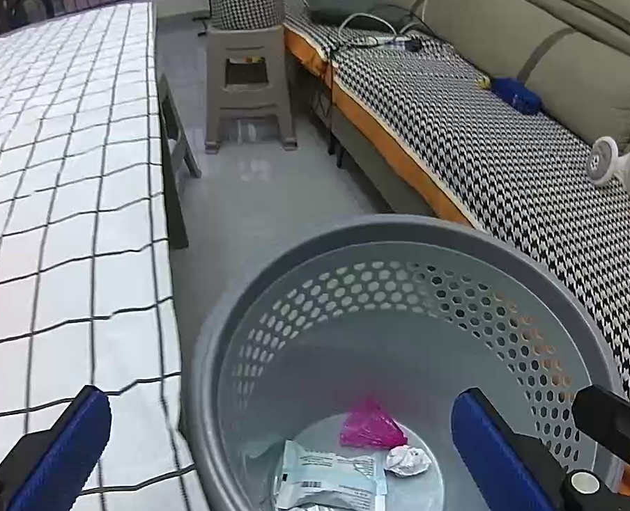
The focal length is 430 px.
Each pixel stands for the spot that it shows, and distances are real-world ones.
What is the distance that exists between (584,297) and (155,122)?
673 millimetres

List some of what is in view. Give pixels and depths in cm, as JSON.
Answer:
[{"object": "small white fan", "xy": [617, 164], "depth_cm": 82.3}, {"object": "crumpled white paper ball", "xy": [408, 461], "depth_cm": 40.7}, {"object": "grey perforated basket", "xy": [547, 293], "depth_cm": 27.6}, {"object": "pale blue-white wrapper", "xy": [329, 477], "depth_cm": 39.0}, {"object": "pink wrapper", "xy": [371, 427], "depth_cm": 43.8}]

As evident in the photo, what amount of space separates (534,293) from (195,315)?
0.965 metres

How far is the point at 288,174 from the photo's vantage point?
159.5cm

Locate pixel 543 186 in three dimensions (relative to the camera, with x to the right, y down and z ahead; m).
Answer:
(0.496, -0.151, 0.825)

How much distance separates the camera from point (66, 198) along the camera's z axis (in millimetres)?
276

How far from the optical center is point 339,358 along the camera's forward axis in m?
0.386

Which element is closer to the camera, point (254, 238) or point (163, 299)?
point (163, 299)

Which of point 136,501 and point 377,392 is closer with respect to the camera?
point 136,501

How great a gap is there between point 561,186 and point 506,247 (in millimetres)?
704

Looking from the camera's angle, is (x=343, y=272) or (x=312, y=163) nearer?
(x=343, y=272)

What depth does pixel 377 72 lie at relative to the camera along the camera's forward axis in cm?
116.1

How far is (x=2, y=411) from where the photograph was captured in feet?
0.524

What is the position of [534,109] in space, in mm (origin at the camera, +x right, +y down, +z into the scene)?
(670, -444, 1123)

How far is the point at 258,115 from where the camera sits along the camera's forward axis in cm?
164.5

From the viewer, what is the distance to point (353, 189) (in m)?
1.536

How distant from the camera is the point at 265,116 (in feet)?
5.784

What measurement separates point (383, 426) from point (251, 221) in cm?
104.5
